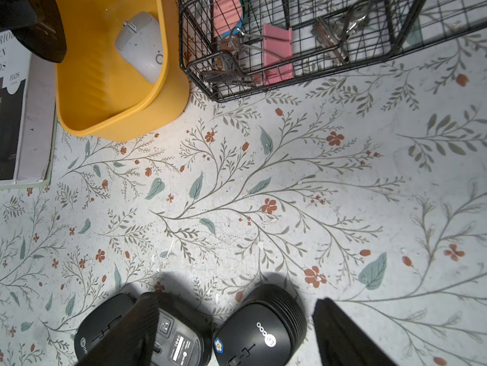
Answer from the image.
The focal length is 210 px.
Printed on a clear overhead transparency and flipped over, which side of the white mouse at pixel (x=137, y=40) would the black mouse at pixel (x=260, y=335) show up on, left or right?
Left
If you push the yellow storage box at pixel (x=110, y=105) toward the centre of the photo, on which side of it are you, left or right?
Left
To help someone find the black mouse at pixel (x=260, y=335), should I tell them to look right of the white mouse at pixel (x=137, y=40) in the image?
Yes
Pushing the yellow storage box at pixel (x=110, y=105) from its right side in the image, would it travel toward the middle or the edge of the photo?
The edge
